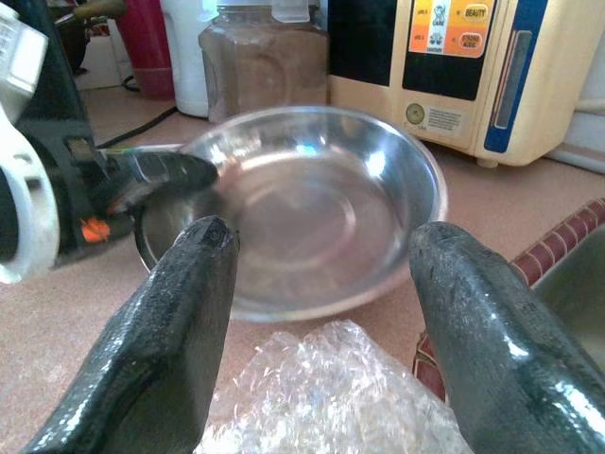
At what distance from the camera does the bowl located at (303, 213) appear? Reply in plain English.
By my estimate, the bowl located at (303, 213) is 24.1 centimeters from the camera.
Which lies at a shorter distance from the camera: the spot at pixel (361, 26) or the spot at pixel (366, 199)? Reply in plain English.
The spot at pixel (361, 26) and the spot at pixel (366, 199) differ in depth, and the closer of them is the spot at pixel (366, 199).
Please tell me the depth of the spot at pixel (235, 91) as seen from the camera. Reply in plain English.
The z-distance from the camera to the spot at pixel (235, 91) is 37.8 centimeters.
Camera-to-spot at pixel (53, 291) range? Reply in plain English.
The distance from the camera to the spot at pixel (53, 291) is 21.8 centimeters.
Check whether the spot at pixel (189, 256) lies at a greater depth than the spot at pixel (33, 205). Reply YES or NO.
NO
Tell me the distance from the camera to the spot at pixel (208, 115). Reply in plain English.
From where the picture was taken, the spot at pixel (208, 115) is about 45.7 centimeters away.
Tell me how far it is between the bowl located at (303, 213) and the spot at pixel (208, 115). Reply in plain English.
The vector from the bowl located at (303, 213) to the spot at pixel (208, 115) has a length of 27.4 centimeters.
